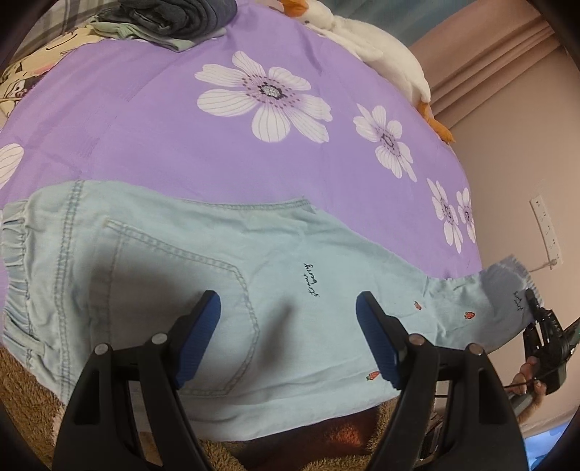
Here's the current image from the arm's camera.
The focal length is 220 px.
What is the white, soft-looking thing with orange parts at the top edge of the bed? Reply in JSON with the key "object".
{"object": "stuffed toy"}

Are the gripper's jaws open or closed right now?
The gripper is open.

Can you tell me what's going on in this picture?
A pair of light blue pants is spread out on a bed with a purple floral sheet, with black gripper fingers in the foreground and another gripper at the far right by the end of a pant leg.

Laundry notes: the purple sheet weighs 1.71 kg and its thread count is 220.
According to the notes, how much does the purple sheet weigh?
1.71 kg

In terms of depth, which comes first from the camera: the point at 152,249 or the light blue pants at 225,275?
Looks like the point at 152,249.

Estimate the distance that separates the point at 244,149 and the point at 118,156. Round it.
13 cm

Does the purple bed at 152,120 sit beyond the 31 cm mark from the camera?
no

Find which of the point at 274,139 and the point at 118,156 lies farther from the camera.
It's the point at 274,139.

